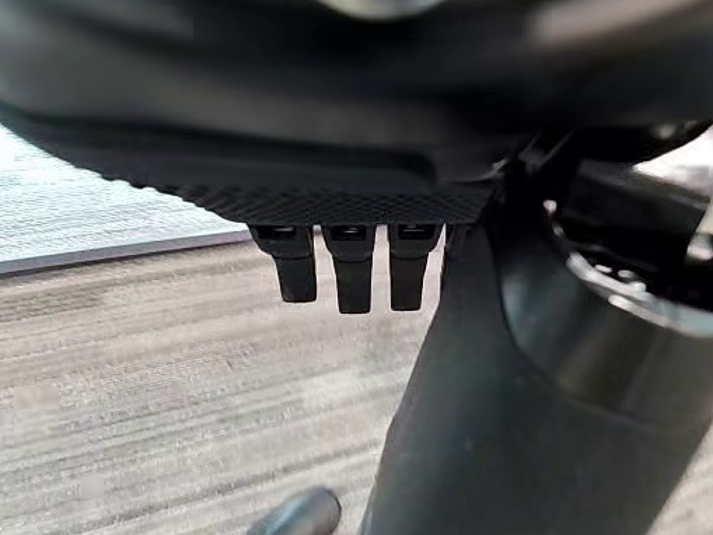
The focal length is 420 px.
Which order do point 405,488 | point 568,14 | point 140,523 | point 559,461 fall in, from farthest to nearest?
point 140,523
point 405,488
point 559,461
point 568,14

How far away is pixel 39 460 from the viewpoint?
542mm

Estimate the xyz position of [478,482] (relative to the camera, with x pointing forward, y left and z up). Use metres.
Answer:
(0.076, -0.022, -0.039)

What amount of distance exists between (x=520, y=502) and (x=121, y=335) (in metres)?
0.62

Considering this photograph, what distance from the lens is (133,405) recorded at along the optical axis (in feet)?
1.88

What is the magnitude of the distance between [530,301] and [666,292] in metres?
0.02

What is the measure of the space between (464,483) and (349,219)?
0.06 metres

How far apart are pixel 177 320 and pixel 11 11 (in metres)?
0.60

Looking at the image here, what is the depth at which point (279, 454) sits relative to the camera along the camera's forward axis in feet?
1.86

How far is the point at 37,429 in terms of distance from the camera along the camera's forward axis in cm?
54.9

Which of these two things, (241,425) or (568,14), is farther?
(241,425)

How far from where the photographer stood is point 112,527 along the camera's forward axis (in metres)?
0.53

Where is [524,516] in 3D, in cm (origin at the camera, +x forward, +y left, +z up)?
(7.3, -3.0, -4.4)

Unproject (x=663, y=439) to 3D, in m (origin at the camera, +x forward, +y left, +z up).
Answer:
(0.061, -0.046, -0.026)

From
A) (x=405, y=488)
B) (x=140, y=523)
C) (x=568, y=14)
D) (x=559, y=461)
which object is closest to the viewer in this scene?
(x=568, y=14)

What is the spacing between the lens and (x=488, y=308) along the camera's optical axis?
0.07m

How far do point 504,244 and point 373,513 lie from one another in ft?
0.27

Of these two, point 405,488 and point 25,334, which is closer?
point 405,488

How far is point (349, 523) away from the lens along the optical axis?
1.798 feet

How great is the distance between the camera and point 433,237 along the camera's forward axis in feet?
0.40

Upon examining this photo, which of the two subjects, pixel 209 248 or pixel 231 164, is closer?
pixel 231 164

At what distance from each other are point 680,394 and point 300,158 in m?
0.06

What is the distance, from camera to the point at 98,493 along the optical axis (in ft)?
1.78
